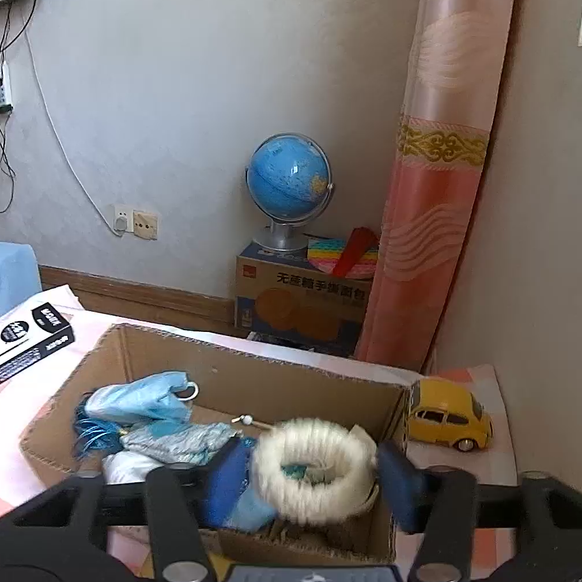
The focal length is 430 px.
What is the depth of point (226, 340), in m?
0.432
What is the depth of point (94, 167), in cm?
115.2
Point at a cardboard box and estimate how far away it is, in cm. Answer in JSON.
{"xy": [236, 381], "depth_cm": 31.9}
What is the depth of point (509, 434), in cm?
36.6
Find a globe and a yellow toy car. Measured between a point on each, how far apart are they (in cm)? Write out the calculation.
Globe: pixel (291, 185), depth ≈ 91.0 cm
Yellow toy car: pixel (449, 422), depth ≈ 33.4 cm
Difference in the image plane ≈ 45.5 cm
Depth difference = 91.0 - 33.4 = 57.6 cm
Distance = sqrt(difference in the image plane^2 + depth difference^2) = sqrt(45.5^2 + 57.6^2) = 73.4 cm
